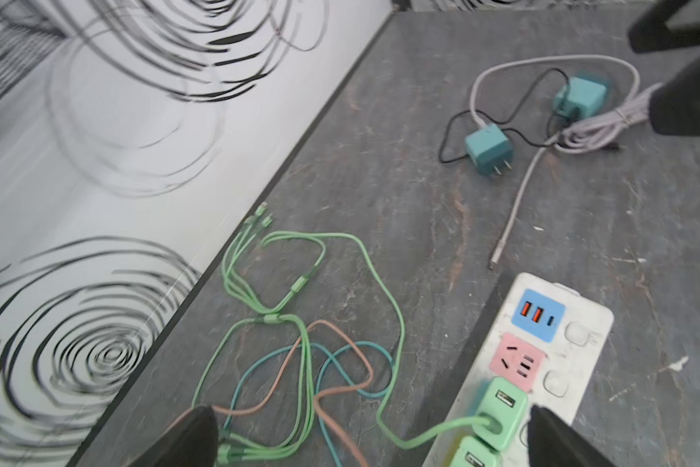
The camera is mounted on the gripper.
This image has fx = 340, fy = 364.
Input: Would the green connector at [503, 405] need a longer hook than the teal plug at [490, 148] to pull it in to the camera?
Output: no
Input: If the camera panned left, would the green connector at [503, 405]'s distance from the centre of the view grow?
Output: yes
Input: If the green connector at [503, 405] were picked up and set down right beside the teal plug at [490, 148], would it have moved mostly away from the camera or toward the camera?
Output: away from the camera
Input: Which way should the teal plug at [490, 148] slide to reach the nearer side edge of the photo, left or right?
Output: right
